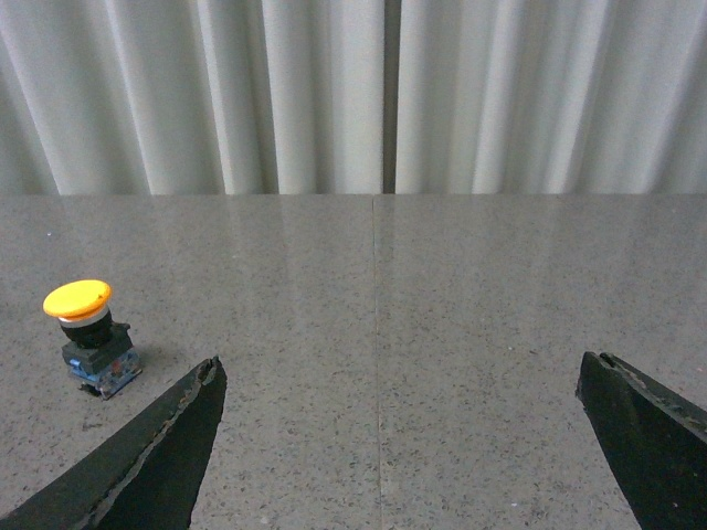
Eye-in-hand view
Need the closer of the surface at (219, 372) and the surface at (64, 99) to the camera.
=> surface at (219, 372)
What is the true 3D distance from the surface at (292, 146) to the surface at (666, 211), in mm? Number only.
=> 534
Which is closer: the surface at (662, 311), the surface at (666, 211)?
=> surface at (662, 311)
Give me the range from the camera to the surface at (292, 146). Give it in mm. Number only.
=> 641
